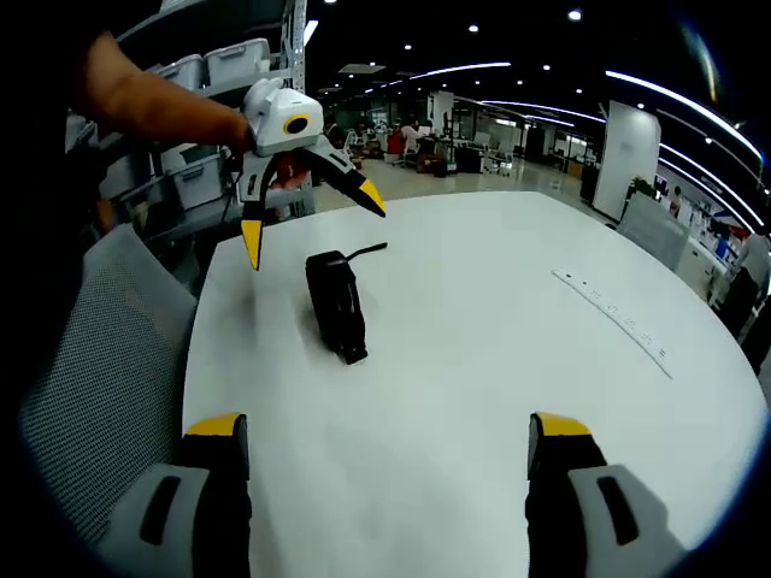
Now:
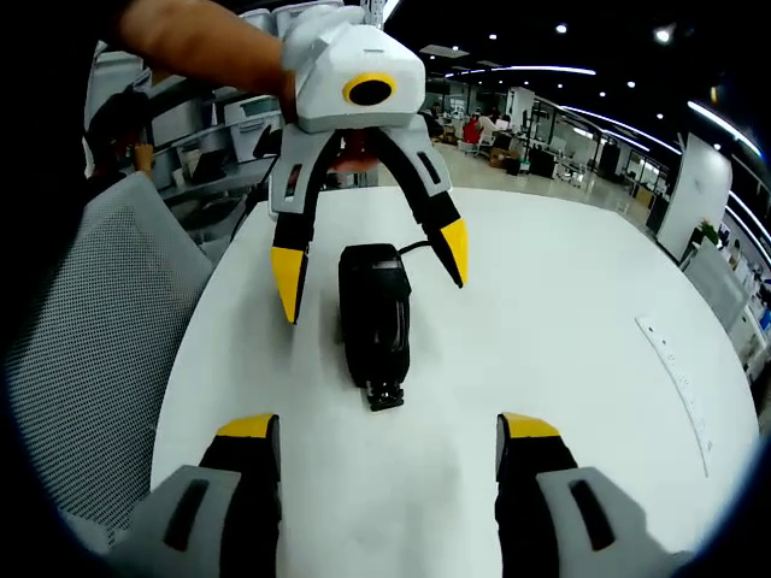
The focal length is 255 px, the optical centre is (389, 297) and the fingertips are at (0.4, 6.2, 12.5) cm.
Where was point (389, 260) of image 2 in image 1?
[338, 259]
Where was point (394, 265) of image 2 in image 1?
[342, 261]
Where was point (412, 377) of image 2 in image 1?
[371, 338]
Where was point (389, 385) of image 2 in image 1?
[356, 342]
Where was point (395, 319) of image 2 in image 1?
[349, 294]
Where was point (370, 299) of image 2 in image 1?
[330, 282]
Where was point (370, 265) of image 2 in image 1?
[326, 263]
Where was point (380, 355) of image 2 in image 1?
[344, 321]
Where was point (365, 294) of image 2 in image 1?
[326, 280]
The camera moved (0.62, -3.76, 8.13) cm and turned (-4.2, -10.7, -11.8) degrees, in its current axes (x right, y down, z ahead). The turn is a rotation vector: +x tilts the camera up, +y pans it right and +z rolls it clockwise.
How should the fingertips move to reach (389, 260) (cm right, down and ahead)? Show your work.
Match in image 1: (338, 259)
Lens distortion: too large to triangulate
Depth ≈ 15.8 cm
Right of the camera = (x - centre x) * depth / focal length = (389 - 389) * 15.8 / 255 = 0.0 cm
Down from the camera = (y - centre y) * depth / focal length = (260 - 297) * 15.8 / 255 = -2.3 cm
From the fingertips = (right, down, depth) - fingertips = (0.0, -2.3, 15.8) - (0.4, 6.2, 12.5) = (-0.4, -8.5, 3.3) cm
Between the fingers? no
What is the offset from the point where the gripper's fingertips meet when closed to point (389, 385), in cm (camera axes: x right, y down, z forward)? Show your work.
Match in image 1: (356, 342)
Lens distortion: small
Corrected for the turn = (356, 342) rotated by (4.2, 10.7, 11.8) degrees = (397, 320)
Shift in y = 320 - 385 = -65 px
Pixels from centre = 320 - 297 = 23 px
Depth = (focal length * move down - pixels from centre * move ahead) / shift = (255 * (-3.76) - 23 * 8.13) / (-65) = (-958.8 - 186.99) / (-65) = -1145.79 / (-65) = 17.6 cm
Right of the camera ≈ 0.0 cm
Down from the camera ≈ 6.3 cm
From the fingertips = (right, down, depth) - fingertips = (0.0, 6.3, 17.6) - (0.4, 6.2, 12.5) = (-0.4, 0.1, 5.1) cm
Between the fingers? no
